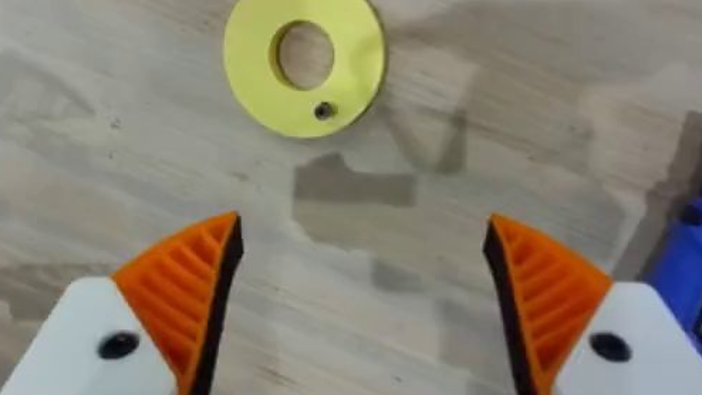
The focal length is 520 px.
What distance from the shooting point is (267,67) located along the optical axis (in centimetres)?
28.8

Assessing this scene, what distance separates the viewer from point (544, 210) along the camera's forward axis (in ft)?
0.992

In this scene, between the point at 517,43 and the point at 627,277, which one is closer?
the point at 517,43

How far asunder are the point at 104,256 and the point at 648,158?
1.130 feet

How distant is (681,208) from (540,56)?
117 mm

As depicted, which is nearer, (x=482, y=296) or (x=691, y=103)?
(x=691, y=103)

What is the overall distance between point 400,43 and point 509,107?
0.071 metres

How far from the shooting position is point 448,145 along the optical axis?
30.0cm

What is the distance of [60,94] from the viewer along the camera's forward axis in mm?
326

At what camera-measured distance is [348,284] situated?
1.090ft

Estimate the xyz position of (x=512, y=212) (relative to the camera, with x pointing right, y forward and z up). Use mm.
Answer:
(95, 305, -9)

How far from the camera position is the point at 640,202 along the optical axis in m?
0.294

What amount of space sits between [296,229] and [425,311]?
9.7cm

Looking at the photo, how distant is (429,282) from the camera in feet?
1.062

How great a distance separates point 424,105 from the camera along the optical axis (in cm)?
29.7

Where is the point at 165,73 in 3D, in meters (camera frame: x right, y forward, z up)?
(-0.111, 0.313, 0.075)

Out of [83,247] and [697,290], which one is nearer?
[697,290]
